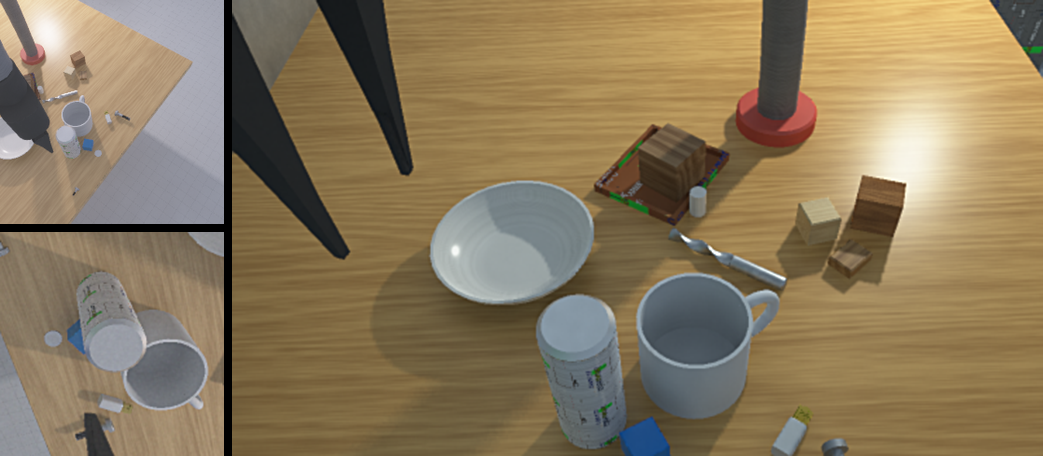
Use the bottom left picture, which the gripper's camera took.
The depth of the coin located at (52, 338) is 47.0 centimetres.
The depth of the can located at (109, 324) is 32.5 centimetres.
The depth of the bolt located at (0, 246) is 40.1 centimetres.
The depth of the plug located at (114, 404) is 51.2 centimetres.
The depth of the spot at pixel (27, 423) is 133.9 centimetres.
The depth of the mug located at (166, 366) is 50.7 centimetres.
